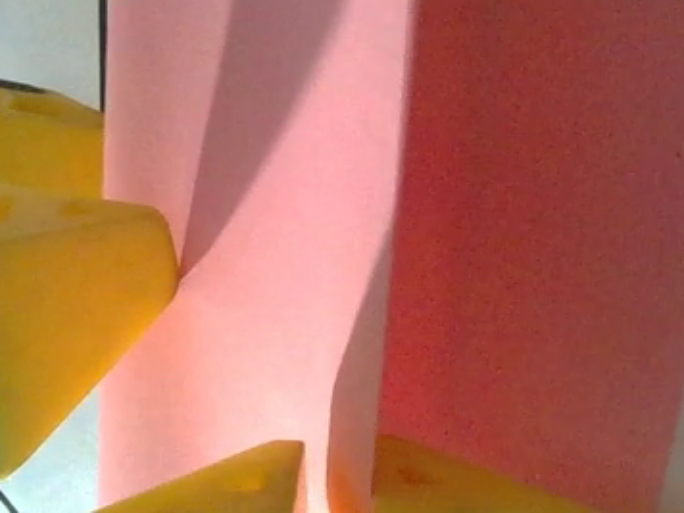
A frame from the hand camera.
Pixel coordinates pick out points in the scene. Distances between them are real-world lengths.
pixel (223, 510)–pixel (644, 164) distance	2.2 inches
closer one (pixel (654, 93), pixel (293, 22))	pixel (654, 93)
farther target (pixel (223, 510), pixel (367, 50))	pixel (367, 50)
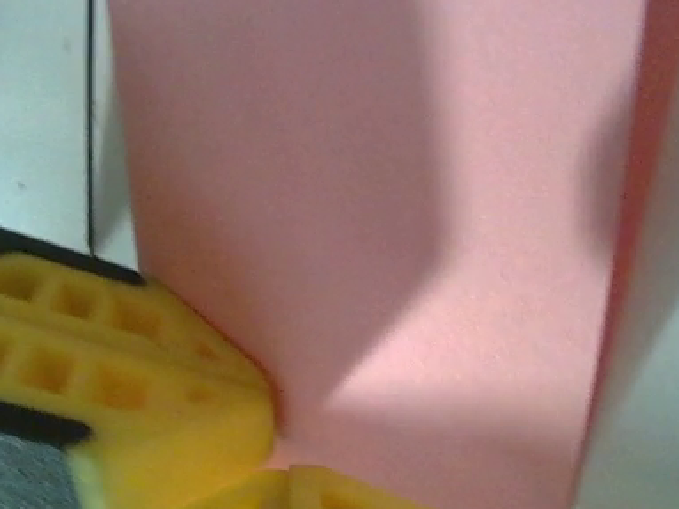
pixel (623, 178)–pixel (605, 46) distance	0.6 inches
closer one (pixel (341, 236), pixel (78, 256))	pixel (341, 236)
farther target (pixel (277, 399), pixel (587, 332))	pixel (277, 399)
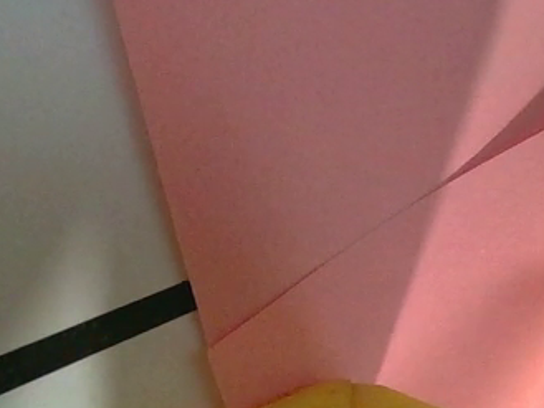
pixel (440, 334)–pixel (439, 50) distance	1.8 inches
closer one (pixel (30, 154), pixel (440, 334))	pixel (30, 154)
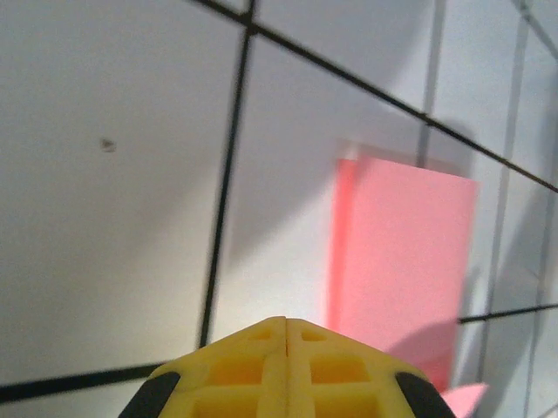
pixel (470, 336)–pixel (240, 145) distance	7.5 inches
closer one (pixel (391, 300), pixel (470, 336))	pixel (391, 300)
